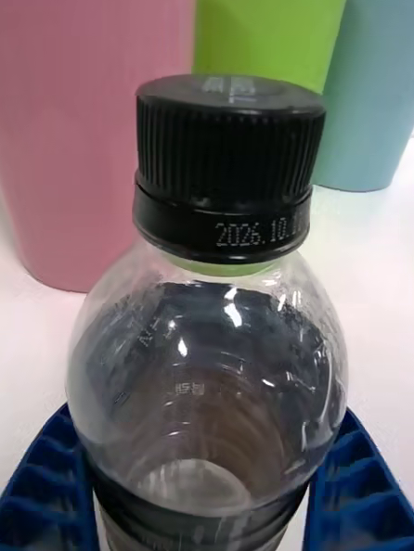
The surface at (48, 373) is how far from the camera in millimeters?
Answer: About 232mm.
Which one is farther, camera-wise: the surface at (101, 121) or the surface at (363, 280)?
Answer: The surface at (363, 280).
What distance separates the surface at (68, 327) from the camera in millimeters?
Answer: About 265mm.
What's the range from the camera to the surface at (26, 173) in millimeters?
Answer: About 234mm.
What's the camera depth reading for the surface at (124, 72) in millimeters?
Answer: About 203mm.
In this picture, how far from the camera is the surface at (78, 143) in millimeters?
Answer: About 219mm.
